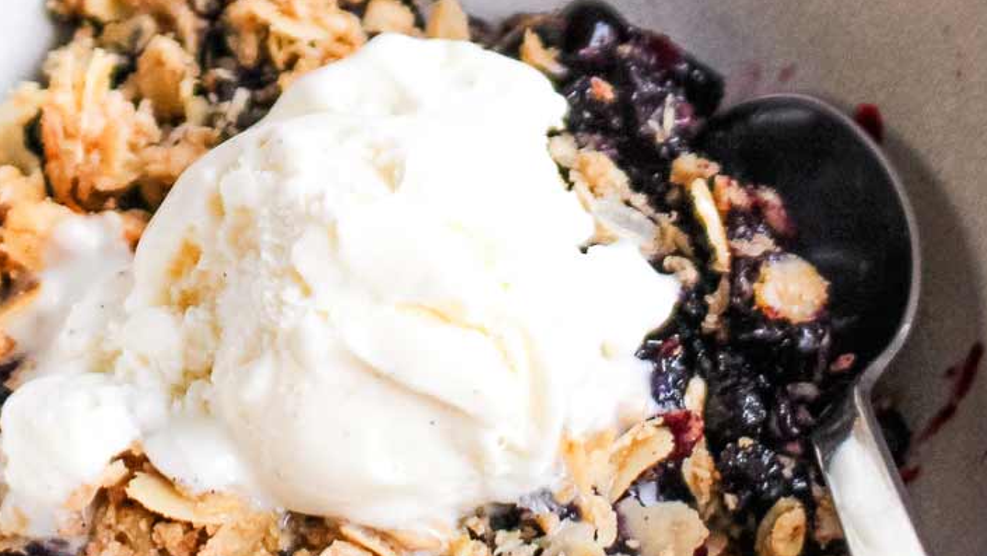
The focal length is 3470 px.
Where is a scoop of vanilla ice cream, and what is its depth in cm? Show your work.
Location: (373, 304)
Edges: (0, 455), (590, 217)
Size in pixels = sqrt((590 - 0)^2 + (455 - 217)^2) = 636 px
Physical size: about 6.5 cm
Distance from the camera = focal length * physical size / size in pixels = 3470 * 6.5 / 636 = 35.5 cm
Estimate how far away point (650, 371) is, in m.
0.36
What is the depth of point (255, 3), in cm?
39.3
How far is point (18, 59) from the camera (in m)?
0.41
